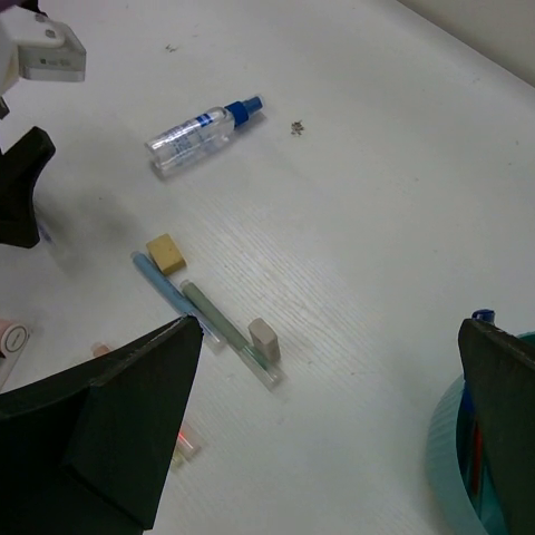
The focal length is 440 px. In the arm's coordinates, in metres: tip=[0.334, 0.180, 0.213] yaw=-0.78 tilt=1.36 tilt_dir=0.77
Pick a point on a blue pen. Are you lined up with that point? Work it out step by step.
Blue pen: pixel (178, 301)
Going straight down, the gripper lands at: (311, 427)
Gap right in the picture ≈ -0.114 m
Gap up in the picture ≈ 0.098 m
Picture right, in the arm's axes = (cos(yaw), sin(yaw)) = (cos(-0.78), sin(-0.78)) = (0.711, -0.703)
Picture up, in the arm's axes = (-sin(yaw), cos(yaw)) = (0.703, 0.711)
Move = gap right · picture right + gap up · picture up = -0.114 · (0.711, -0.703) + 0.098 · (0.703, 0.711) = (-0.012, 0.150) m
New position = tip + move = (0.334, 0.180) + (-0.012, 0.150) = (0.322, 0.330) m
Length of the move = √((-0.012)² + 0.150²) = 0.150 m
Lined up (within 0.02 m)? 0.150 ≥ 0.02, so no
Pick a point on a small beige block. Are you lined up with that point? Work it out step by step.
Small beige block: pixel (164, 251)
Going straight down, the gripper lands at: (311, 427)
Gap right in the picture ≈ -0.132 m
Gap up in the picture ≈ 0.144 m
Picture right, in the arm's axes = (cos(yaw), sin(yaw)) = (cos(-0.78), sin(-0.78)) = (0.711, -0.703)
Picture up, in the arm's axes = (-sin(yaw), cos(yaw)) = (0.703, 0.711)
Move = gap right · picture right + gap up · picture up = -0.132 · (0.711, -0.703) + 0.144 · (0.703, 0.711) = (0.007, 0.195) m
New position = tip + move = (0.334, 0.180) + (0.007, 0.195) = (0.341, 0.375) m
Length of the move = √(0.007² + 0.195²) = 0.195 m
Lined up (within 0.02 m)? 0.195 ≥ 0.02, so no
